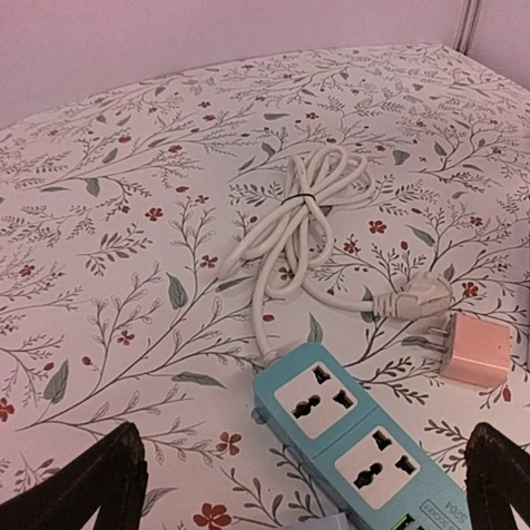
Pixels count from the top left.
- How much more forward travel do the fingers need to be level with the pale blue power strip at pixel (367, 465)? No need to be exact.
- approx. 5 cm
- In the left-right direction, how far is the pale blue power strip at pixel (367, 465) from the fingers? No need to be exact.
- right: 3 cm
